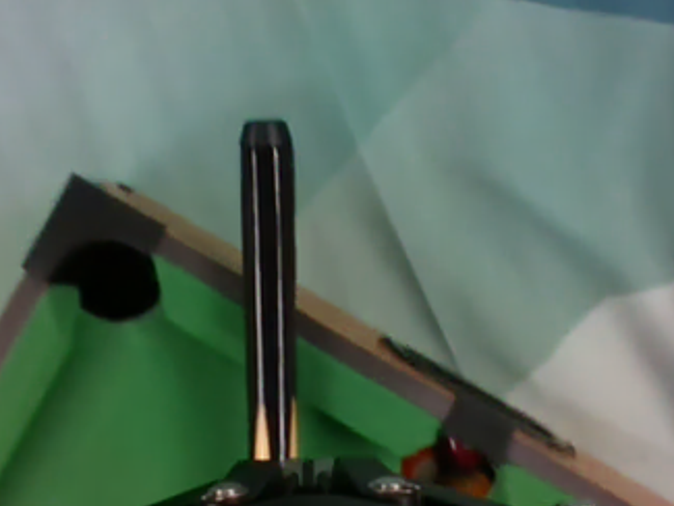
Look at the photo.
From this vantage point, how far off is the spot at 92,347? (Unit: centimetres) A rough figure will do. It's 35 centimetres away.
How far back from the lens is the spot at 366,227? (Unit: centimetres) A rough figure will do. Roughly 41 centimetres.
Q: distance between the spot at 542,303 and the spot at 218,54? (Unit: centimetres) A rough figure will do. 18 centimetres or so.
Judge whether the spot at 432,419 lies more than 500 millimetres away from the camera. no
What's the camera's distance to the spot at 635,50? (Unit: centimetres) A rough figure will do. The camera is 40 centimetres from the spot at 635,50.
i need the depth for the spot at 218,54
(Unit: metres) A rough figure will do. 0.40 metres, roughly.
